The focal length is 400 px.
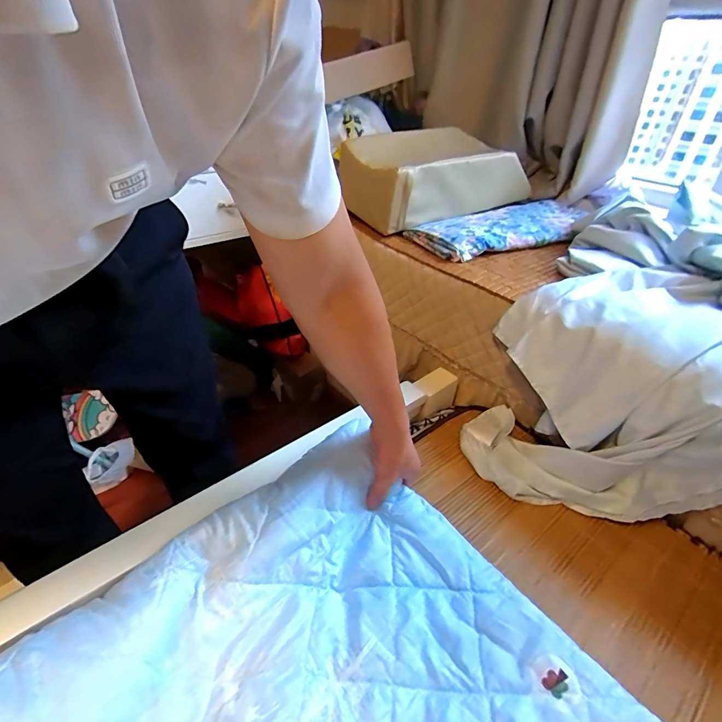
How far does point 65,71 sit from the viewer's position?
17.0cm

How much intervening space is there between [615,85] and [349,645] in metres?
1.371

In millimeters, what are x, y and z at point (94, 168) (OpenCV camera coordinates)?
(-134, -97, 203)

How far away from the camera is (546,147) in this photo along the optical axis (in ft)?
4.056

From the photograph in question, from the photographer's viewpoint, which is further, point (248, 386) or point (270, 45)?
point (248, 386)

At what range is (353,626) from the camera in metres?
0.472

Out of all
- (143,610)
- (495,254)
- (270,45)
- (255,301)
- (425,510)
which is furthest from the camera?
(255,301)

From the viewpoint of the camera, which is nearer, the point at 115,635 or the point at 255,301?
the point at 115,635

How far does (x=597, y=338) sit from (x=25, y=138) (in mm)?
674

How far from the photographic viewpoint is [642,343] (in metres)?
0.564

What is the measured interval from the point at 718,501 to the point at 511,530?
282mm

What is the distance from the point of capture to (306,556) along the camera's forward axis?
526mm

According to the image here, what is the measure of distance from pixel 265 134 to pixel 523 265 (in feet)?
2.386

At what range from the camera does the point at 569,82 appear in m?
1.121

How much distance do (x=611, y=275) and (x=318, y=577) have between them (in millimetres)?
712

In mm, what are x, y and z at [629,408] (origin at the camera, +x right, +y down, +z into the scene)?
(376, 67, 562)

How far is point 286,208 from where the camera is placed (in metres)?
0.295

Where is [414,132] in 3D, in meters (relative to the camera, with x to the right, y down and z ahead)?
(0.157, -0.666, 1.170)

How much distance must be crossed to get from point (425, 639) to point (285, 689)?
0.530ft

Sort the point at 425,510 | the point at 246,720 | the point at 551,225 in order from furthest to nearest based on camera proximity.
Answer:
the point at 551,225 → the point at 425,510 → the point at 246,720

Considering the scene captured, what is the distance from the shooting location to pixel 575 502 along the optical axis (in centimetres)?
65.9

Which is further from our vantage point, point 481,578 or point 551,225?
point 551,225

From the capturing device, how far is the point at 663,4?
102.2cm
